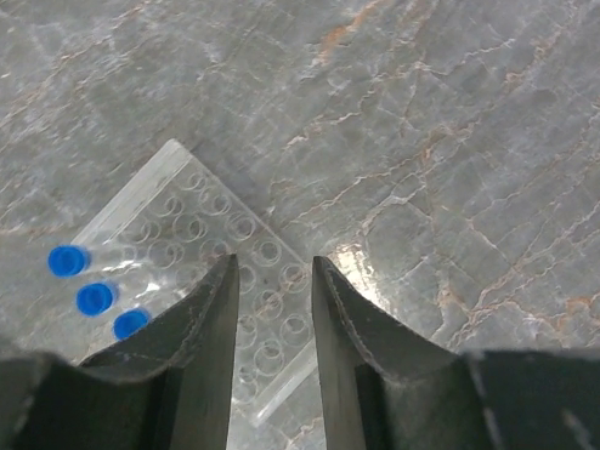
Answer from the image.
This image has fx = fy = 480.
I need to know: is point column 208, row 296 over 20 centimeters from the camera?
no
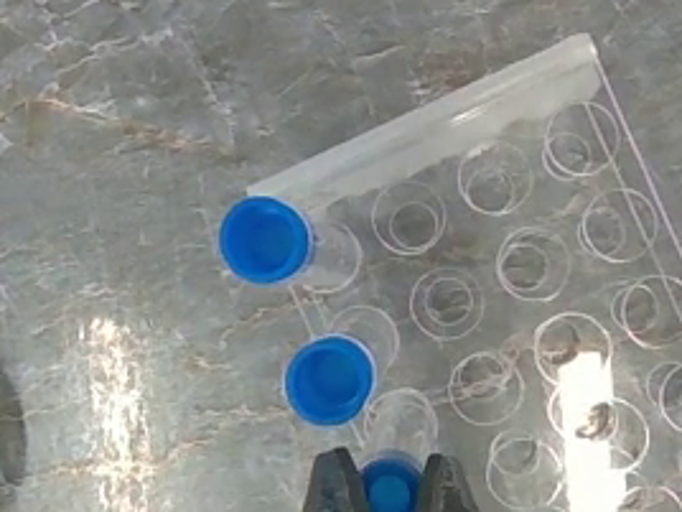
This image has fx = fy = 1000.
I need to know: is point column 349, row 187 over 50 centimeters from the camera?
no
